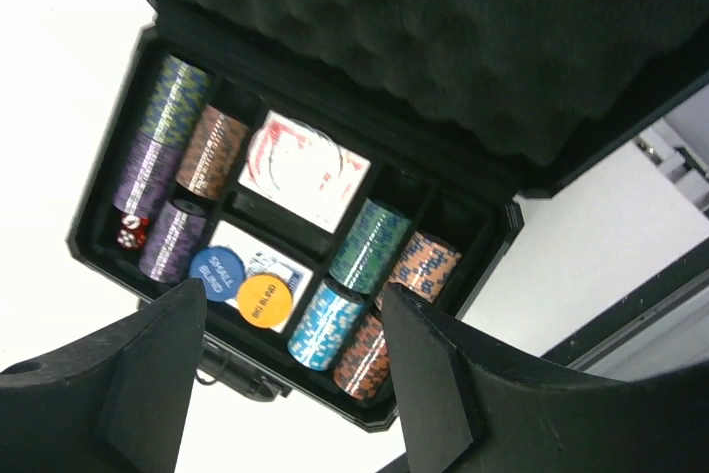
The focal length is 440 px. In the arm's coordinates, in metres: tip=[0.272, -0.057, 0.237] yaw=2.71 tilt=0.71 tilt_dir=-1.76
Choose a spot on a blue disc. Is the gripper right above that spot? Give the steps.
Blue disc: pixel (217, 267)
Where the gripper would land: (349, 210)
Error right in the picture ≈ -0.114 m
Error up in the picture ≈ -0.052 m
Picture right, in the arm's axes = (cos(yaw), sin(yaw)) = (cos(2.71), sin(2.71)) = (-0.908, 0.418)
Picture up, in the arm's axes = (-sin(yaw), cos(yaw)) = (-0.418, -0.908)
Move = error right × picture right + error up × picture up = -0.114 × (-0.908, 0.418) + (-0.052) × (-0.418, -0.908) = (0.125, 0.000) m
Goal = tip + move = (0.272, -0.057) + (0.125, 0.000) = (0.397, -0.057) m
Length of the move = √(0.125² + 0.000²) = 0.125 m
Lined up (within 0.02 m)? 0.125 ≥ 0.02, so no
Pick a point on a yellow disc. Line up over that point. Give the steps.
Yellow disc: pixel (264, 297)
Where the gripper would land: (349, 210)
Error right in the picture ≈ -0.071 m
Error up in the picture ≈ -0.077 m
Picture right, in the arm's axes = (cos(yaw), sin(yaw)) = (cos(2.71), sin(2.71)) = (-0.908, 0.418)
Picture up, in the arm's axes = (-sin(yaw), cos(yaw)) = (-0.418, -0.908)
Move = error right × picture right + error up × picture up = -0.071 × (-0.908, 0.418) + (-0.077) × (-0.418, -0.908) = (0.097, 0.040) m
Goal = tip + move = (0.272, -0.057) + (0.097, 0.040) = (0.369, -0.017) m
Length of the move = √(0.097² + 0.040²) = 0.105 m
Lined up already (within 0.02 m)? 0.105 ≥ 0.02, so no
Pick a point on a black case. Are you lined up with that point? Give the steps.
Black case: pixel (458, 189)
Where the gripper would land: (349, 210)
Error right in the picture ≈ 0.080 m
Error up in the picture ≈ 0.019 m
Picture right, in the arm's axes = (cos(yaw), sin(yaw)) = (cos(2.71), sin(2.71)) = (-0.908, 0.418)
Picture up, in the arm's axes = (-sin(yaw), cos(yaw)) = (-0.418, -0.908)
Move = error right × picture right + error up × picture up = 0.080 × (-0.908, 0.418) + 0.019 × (-0.418, -0.908) = (-0.081, 0.016) m
Goal = tip + move = (0.272, -0.057) + (-0.081, 0.016) = (0.191, -0.041) m
Length of the move = √((-0.081)² + 0.016²) = 0.083 m
Lined up (within 0.02 m)? 0.083 ≥ 0.02, so no
